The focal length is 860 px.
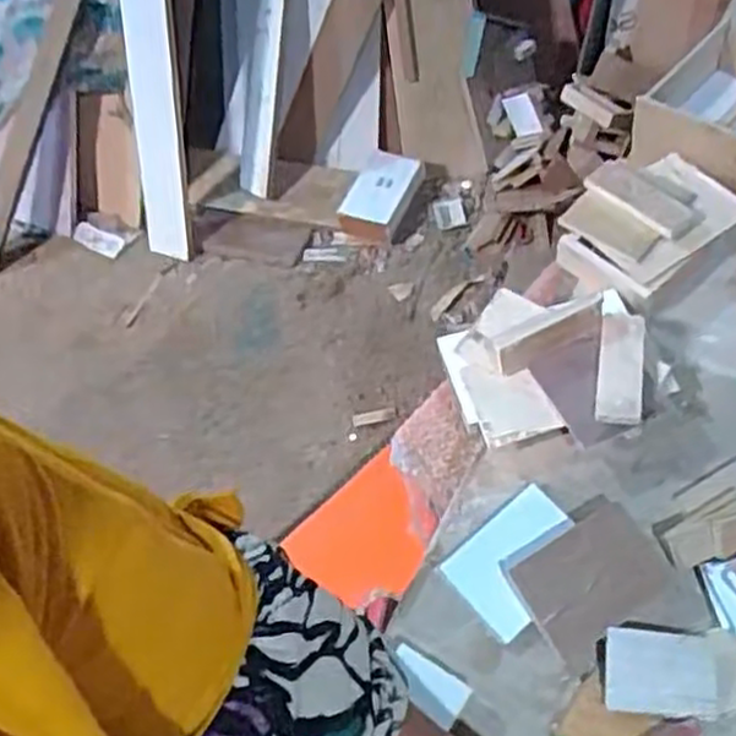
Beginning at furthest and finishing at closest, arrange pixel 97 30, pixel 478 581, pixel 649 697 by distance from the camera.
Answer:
pixel 97 30
pixel 478 581
pixel 649 697

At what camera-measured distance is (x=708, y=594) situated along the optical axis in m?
0.517

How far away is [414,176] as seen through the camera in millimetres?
1652

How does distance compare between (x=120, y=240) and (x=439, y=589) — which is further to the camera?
(x=120, y=240)

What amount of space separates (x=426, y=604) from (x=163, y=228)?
1.296 m

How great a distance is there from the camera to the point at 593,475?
583 mm

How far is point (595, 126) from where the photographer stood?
145.6 centimetres

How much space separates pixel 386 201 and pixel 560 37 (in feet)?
1.568

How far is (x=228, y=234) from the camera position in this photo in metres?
1.706

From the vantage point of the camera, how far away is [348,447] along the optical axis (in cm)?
144.8

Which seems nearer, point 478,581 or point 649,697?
point 649,697

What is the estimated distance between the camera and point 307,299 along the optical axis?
1.612 m

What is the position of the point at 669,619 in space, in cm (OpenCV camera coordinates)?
(18.4, 15.3, 51.2)

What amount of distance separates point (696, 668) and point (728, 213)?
1.135 feet

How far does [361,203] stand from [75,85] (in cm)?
54.7

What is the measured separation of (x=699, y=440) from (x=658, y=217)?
0.180 metres

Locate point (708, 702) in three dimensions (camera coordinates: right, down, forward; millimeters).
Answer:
(198, 194, 487)

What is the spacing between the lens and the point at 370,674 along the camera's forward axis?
380mm

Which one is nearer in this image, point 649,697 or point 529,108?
point 649,697

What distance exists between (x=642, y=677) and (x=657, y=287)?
284mm

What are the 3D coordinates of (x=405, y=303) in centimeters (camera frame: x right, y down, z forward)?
(7.3, -12.1, 161.0)

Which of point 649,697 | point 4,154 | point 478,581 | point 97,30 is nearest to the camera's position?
point 649,697

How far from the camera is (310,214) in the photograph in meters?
1.702
